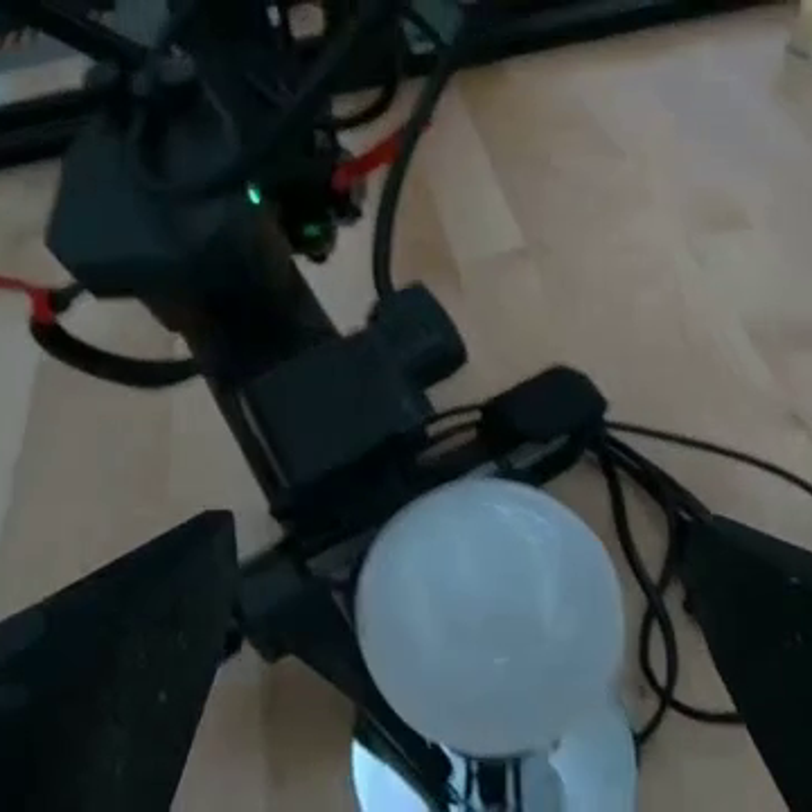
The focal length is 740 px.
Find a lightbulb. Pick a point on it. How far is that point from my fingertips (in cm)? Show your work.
Where the fingertips would meet: pixel (463, 535), depth: about 10.9 cm
Lightbulb: pixel (488, 596), depth: about 15.7 cm
Forward = object depth - fingertip depth = 15.7 - 10.9 = 4.8 cm
Right of the fingertips: about 1.0 cm
Down from the fingertips: about 2.1 cm
Distance = sqrt(forward^2 + right^2 + down^2) = sqrt(4.8^2 + 1.0^2 + 2.1^2) = 5.3 cm
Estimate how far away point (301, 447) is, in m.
0.20
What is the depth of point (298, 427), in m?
0.21
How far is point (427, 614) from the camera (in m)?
0.16
